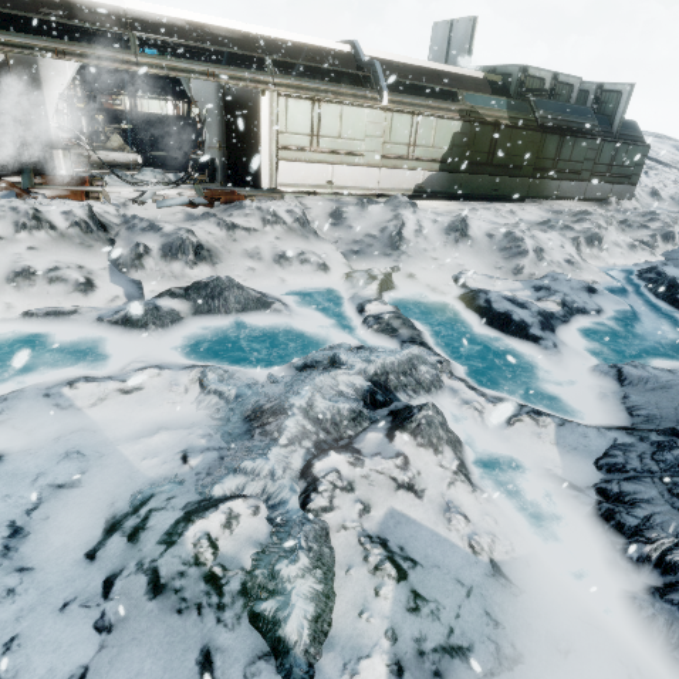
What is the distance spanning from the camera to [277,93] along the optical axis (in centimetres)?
1377

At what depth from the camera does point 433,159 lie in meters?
16.5

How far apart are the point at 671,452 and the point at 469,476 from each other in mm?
2499

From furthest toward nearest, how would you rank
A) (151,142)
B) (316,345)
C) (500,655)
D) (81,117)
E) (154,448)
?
(151,142) → (81,117) → (316,345) → (154,448) → (500,655)

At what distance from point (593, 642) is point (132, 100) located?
22682 mm

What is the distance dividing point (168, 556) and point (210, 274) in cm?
711

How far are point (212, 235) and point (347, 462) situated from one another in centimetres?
762

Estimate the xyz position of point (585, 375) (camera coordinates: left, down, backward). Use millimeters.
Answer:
(-4449, 654, -7787)

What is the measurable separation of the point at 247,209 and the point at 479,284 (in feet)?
20.1

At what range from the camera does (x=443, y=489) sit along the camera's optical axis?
4.77 meters

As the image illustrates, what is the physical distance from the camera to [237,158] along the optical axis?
14189 mm

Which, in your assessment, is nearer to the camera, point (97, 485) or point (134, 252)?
point (97, 485)

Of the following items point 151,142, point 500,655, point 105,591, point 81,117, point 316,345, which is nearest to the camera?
point 500,655

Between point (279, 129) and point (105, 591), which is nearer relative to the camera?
point (105, 591)

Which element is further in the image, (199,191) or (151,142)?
(151,142)

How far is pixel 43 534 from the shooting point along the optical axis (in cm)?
425

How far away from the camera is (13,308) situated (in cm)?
813

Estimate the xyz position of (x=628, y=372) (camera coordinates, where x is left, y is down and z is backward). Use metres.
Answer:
(-5.02, 0.58, -7.44)

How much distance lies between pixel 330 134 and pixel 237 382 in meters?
10.9

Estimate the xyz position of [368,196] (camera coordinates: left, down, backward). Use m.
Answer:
(-1.09, -5.02, -16.19)

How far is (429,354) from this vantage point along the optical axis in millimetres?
7610

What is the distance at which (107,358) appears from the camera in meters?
7.36

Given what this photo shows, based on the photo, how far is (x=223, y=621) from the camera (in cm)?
343
